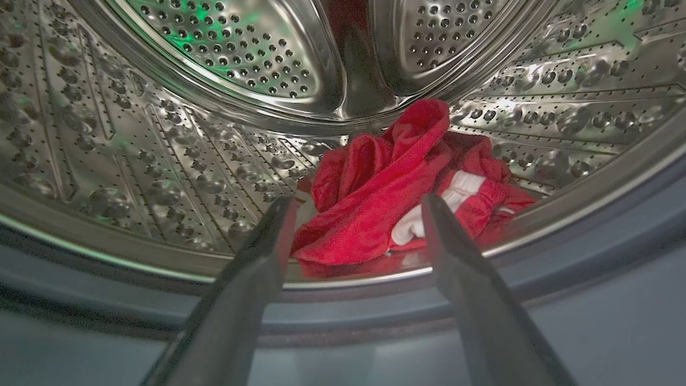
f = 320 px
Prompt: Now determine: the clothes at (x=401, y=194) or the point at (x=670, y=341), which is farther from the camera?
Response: The clothes at (x=401, y=194)

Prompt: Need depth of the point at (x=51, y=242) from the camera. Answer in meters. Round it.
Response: About 0.14m

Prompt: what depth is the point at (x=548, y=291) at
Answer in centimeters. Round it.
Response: About 14cm

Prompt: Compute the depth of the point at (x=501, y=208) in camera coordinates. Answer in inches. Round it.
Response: About 8in

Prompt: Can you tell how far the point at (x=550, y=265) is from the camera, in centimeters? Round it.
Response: About 15cm

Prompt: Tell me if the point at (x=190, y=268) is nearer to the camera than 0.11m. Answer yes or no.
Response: No

